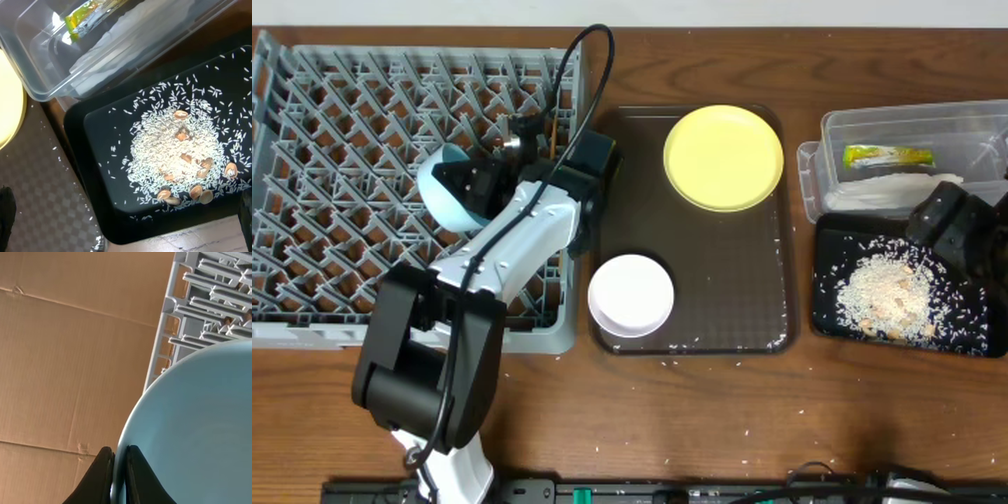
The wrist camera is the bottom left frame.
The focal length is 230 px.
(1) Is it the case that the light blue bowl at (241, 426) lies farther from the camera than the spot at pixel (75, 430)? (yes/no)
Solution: no
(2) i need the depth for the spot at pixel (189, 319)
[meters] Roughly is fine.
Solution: 0.43 meters
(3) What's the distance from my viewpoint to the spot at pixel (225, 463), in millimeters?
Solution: 120 millimeters
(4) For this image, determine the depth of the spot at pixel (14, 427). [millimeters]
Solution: 572 millimeters
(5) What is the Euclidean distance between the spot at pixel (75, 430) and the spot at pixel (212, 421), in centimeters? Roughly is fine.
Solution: 53 centimeters
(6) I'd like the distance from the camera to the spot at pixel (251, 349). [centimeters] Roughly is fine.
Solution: 10 centimeters
